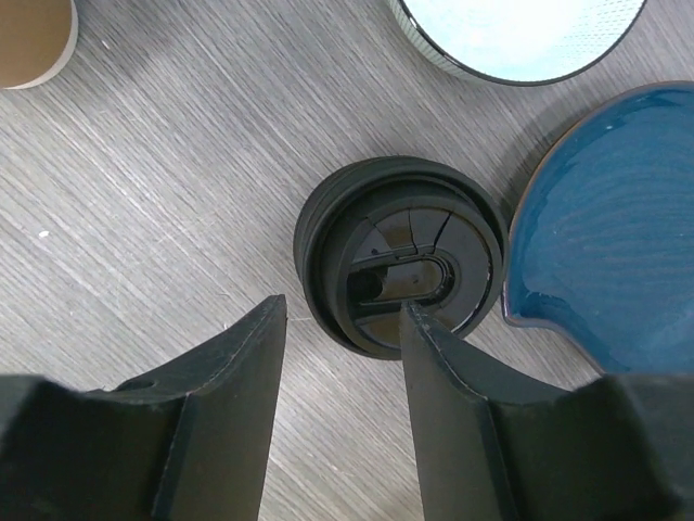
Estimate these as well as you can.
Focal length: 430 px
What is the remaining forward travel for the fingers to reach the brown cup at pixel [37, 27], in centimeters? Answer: I'd say 9.0 cm.
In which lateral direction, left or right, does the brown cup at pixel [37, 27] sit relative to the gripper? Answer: I'm going with left.
